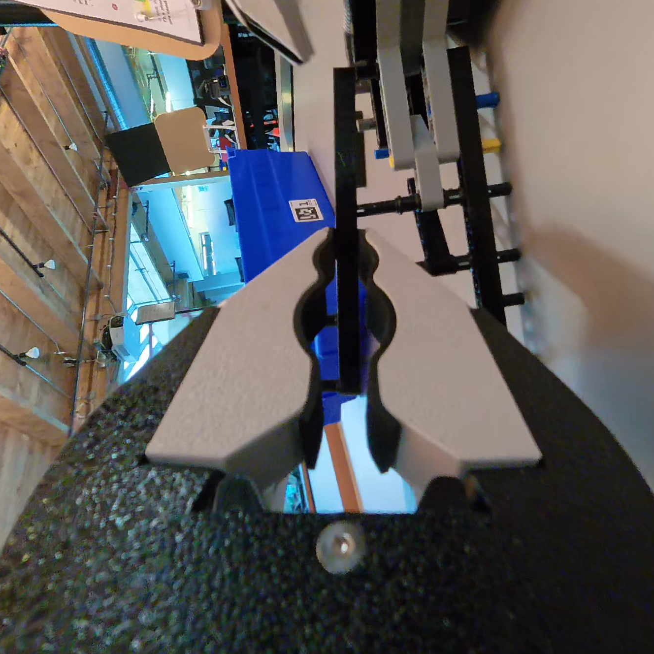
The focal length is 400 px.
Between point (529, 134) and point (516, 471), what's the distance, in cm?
10.7
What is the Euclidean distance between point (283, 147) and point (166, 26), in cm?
31.8
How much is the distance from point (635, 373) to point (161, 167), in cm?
224.7
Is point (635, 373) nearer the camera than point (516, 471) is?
no
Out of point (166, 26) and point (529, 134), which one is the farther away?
point (166, 26)
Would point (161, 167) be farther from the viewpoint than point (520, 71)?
yes
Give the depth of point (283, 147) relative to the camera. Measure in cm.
71.5
